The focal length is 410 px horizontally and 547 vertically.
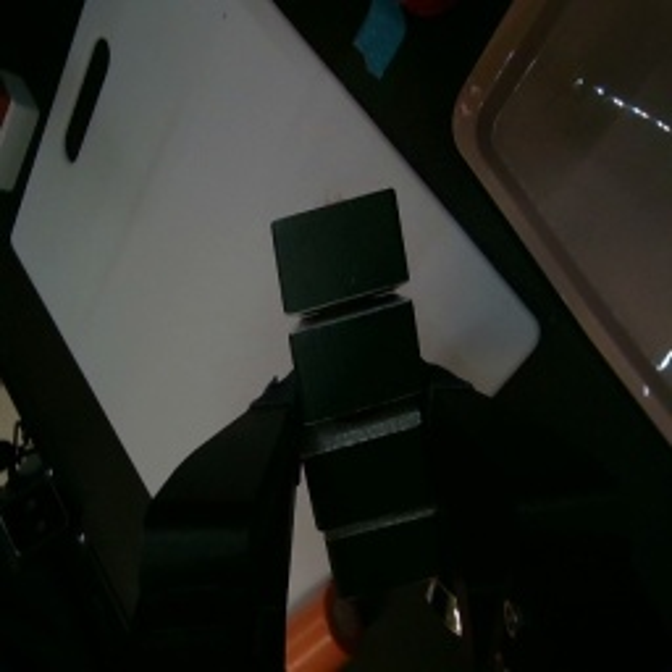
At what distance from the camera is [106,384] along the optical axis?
35.2 centimetres

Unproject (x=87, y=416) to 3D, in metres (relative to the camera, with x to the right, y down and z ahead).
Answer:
(-0.225, 0.053, 0.366)

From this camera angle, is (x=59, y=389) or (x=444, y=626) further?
(x=59, y=389)

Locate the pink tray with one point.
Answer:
(591, 158)

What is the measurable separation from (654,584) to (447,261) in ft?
0.504

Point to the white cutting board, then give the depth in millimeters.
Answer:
(185, 237), 302 millimeters

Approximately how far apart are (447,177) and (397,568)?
0.165 metres

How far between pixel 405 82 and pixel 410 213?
55 millimetres

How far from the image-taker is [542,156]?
202mm

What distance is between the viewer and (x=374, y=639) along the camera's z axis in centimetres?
26.0

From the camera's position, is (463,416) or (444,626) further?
(444,626)

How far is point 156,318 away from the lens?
321 millimetres

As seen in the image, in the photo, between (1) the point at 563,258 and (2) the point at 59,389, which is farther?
(2) the point at 59,389

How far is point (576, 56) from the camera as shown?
0.631ft

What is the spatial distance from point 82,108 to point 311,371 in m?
0.347

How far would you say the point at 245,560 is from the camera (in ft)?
0.230

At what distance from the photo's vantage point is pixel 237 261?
284 mm

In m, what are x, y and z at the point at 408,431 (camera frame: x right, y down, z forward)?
(0.018, 0.019, 0.108)

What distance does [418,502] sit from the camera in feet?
0.355

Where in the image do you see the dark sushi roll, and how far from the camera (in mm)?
[345,255], 105 mm
